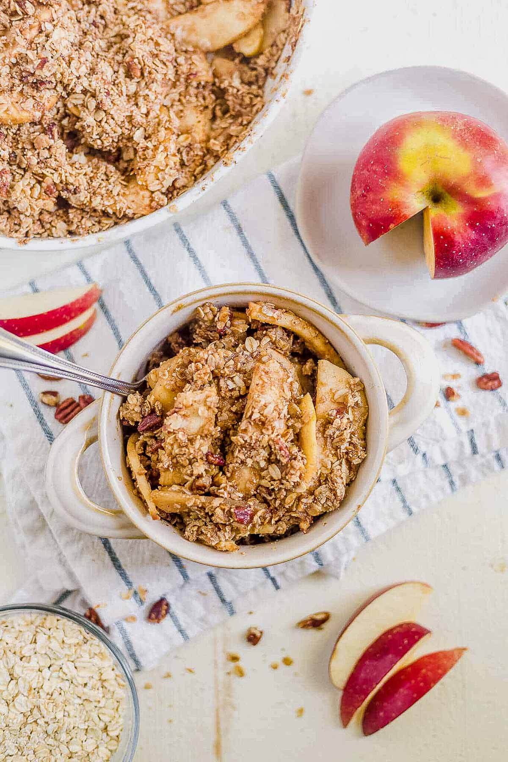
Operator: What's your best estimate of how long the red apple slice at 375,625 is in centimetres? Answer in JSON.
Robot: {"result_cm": 6.8}
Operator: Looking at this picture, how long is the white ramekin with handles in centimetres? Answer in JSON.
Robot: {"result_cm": 18.0}
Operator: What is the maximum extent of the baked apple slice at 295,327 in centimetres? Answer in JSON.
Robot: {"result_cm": 5.0}
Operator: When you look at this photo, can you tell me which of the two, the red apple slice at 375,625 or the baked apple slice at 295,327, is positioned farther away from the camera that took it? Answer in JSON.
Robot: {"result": "red apple slice"}
